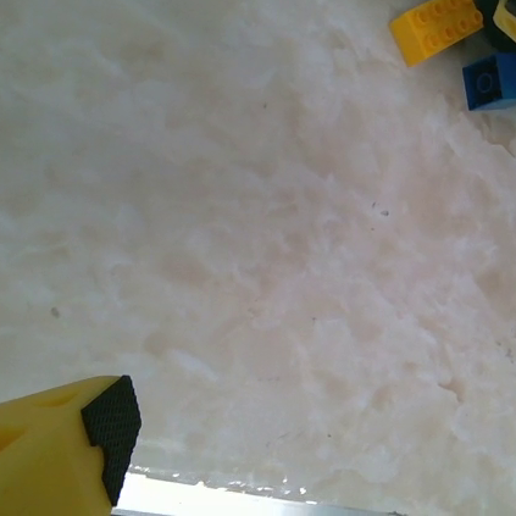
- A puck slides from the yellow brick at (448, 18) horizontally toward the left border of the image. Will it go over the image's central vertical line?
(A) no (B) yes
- (B)
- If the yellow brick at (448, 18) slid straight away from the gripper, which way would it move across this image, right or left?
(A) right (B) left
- (A)
